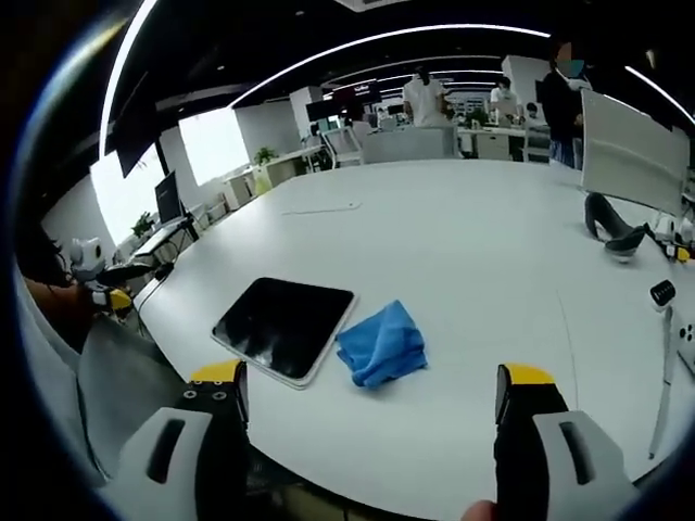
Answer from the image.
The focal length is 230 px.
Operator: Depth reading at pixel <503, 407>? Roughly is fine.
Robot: 70 millimetres
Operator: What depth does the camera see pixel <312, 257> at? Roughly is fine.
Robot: 467 millimetres
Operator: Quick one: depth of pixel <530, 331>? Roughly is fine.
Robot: 213 millimetres
